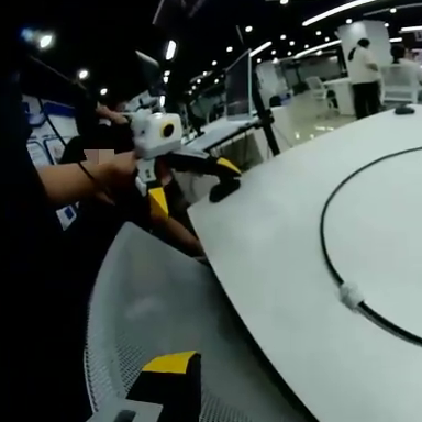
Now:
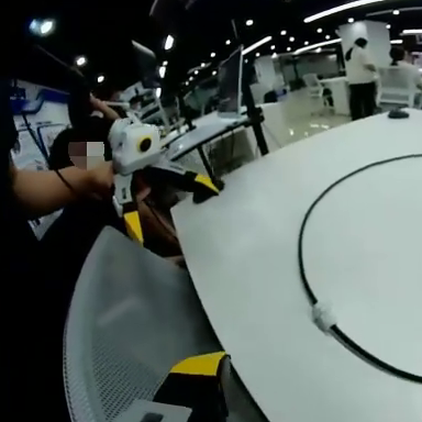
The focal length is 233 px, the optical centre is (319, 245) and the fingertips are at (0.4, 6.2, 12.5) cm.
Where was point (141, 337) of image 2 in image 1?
[164, 328]
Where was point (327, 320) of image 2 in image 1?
[355, 298]
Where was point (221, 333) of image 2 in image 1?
[248, 321]
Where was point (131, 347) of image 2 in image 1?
[154, 337]
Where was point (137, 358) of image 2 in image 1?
[160, 348]
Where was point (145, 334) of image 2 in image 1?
[167, 325]
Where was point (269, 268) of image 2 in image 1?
[293, 255]
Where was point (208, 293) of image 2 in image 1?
[231, 284]
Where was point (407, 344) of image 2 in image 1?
out of view
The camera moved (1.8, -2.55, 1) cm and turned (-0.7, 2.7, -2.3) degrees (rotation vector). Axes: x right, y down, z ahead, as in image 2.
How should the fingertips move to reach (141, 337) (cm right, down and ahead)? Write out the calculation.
Match in image 1: (164, 328)
Lens distortion: too large to triangulate
Depth: about 21.2 cm
Right of the camera: about -22.4 cm
Down from the camera: about 11.6 cm
Offset = (right, down, depth) - fingertips = (-22.4, 11.6, 21.2) - (0.4, 6.2, 12.5) = (-22.8, 5.4, 8.7) cm
Would the fingertips close on that exact spot? no
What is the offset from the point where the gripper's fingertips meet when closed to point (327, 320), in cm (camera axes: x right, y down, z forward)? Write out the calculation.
Match in image 1: (355, 298)
Lens distortion: too large to triangulate
Depth: about 25.6 cm
Right of the camera: about 0.9 cm
Down from the camera: about 8.5 cm
Offset = (right, down, depth) - fingertips = (0.9, 8.5, 25.6) - (0.4, 6.2, 12.5) = (0.5, 2.3, 13.1) cm
Would the fingertips close on that exact spot? no
